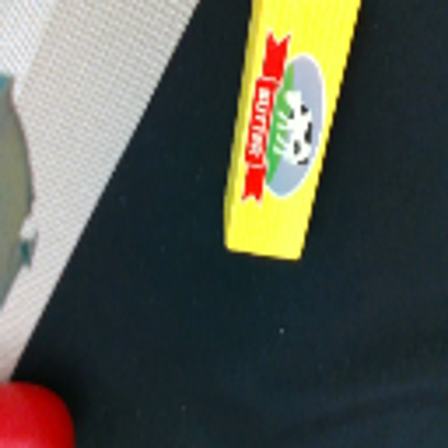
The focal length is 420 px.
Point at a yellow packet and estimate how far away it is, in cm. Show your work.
Position in the image: (299, 50)
Endpoints: (240, 118), (327, 130)
Size in pixels = sqrt((327 - 240)^2 + (130 - 118)^2) = 88 px
Physical size: about 3.4 cm
Distance = focal length * physical size / size in pixels = 420 * 3.4 / 88 = 16.2 cm
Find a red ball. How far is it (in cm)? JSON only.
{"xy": [33, 414], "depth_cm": 21.4}
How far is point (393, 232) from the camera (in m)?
0.205
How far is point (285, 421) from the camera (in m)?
0.260
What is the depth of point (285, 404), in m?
0.254
